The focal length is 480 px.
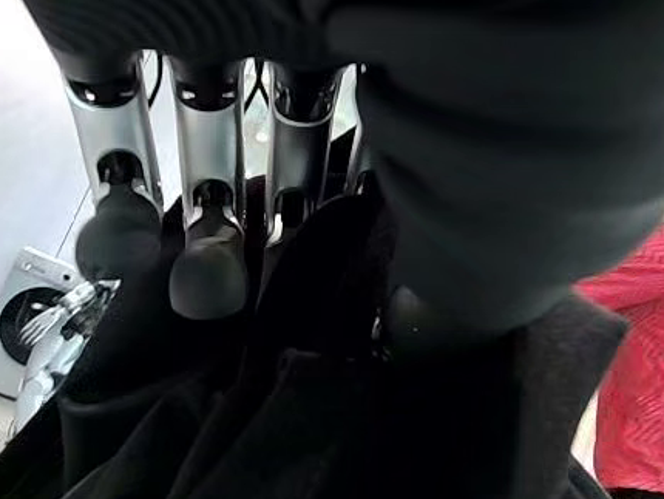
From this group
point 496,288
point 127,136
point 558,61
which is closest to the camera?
point 558,61

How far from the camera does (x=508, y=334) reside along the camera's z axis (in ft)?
0.264

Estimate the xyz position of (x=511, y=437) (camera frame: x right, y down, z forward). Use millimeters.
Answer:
(25, 27, 67)

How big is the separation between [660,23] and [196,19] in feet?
0.187

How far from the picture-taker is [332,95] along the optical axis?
0.376 feet

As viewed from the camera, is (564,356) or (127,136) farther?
(127,136)

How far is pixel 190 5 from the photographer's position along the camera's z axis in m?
0.071

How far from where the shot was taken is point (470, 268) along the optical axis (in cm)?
7.3

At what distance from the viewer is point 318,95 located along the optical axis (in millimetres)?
111

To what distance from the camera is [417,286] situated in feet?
0.262

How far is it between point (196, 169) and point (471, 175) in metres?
0.076

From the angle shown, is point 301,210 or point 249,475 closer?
point 249,475

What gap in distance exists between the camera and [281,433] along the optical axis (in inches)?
2.74

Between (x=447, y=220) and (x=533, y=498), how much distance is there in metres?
0.039

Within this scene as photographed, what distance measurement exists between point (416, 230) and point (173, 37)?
48mm

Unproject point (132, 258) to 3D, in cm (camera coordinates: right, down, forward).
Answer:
(-4.6, 0.2, 10.9)

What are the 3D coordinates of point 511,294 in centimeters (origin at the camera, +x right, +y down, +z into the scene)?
(2.7, 0.7, 7.4)

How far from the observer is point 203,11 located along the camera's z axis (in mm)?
72

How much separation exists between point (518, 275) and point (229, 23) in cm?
5.6

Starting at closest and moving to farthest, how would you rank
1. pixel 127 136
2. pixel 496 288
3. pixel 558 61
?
pixel 558 61, pixel 496 288, pixel 127 136

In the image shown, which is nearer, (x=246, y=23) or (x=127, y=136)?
(x=246, y=23)

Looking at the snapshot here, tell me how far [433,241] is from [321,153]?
5.6 centimetres

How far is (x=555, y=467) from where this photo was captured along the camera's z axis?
0.066 meters
